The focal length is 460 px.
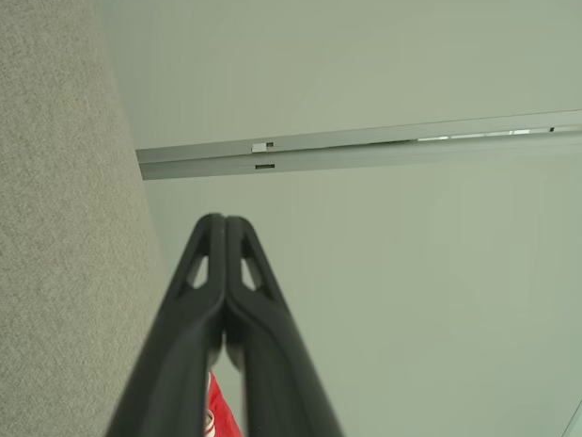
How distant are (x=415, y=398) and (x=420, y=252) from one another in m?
0.445

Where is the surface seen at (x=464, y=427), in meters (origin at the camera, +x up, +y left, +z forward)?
(-0.507, -0.415, 1.216)

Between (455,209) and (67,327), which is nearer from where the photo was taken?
(67,327)

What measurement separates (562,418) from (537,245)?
22.48 inches

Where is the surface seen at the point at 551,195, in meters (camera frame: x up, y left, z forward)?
(0.039, -0.414, 0.820)

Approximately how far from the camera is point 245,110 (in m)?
0.696

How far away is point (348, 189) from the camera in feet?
2.619

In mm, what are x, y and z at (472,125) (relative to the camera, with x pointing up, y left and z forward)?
(137, -261, 726)

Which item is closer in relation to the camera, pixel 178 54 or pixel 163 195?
pixel 178 54

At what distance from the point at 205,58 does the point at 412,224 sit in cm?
45.1

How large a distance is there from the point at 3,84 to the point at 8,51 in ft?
0.064

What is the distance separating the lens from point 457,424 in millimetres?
1206

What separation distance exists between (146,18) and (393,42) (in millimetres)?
337

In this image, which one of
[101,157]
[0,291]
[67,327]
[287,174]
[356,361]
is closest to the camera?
[0,291]

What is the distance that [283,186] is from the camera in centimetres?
78.8

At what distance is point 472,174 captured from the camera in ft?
2.588

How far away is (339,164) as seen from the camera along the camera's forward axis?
2.510ft

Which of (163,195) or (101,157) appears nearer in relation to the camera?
(101,157)

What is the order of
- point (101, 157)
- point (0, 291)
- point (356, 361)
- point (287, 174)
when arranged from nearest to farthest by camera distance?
point (0, 291), point (101, 157), point (287, 174), point (356, 361)

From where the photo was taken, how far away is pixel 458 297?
0.954m

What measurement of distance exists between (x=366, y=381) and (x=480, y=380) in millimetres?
246

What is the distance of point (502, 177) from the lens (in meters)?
0.794

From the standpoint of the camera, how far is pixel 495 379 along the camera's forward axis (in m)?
1.105
